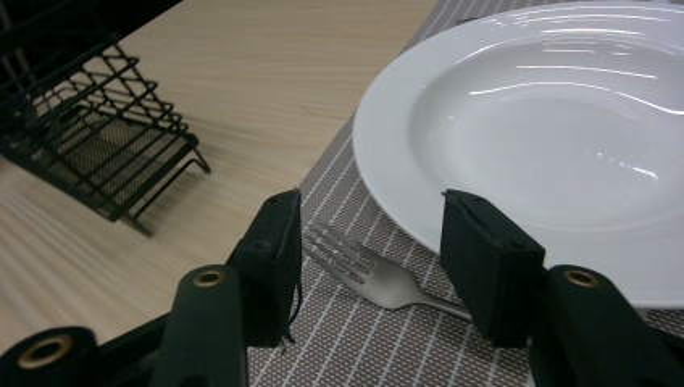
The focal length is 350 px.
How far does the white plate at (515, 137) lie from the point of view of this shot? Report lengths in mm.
211 mm.

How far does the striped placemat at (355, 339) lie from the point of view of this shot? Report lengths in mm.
161 mm.

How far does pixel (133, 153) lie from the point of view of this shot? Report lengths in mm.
314 mm.

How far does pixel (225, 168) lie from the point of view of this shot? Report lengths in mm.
271 mm.

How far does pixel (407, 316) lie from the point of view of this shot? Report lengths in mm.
161 mm.

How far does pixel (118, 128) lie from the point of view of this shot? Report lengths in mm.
356 mm.

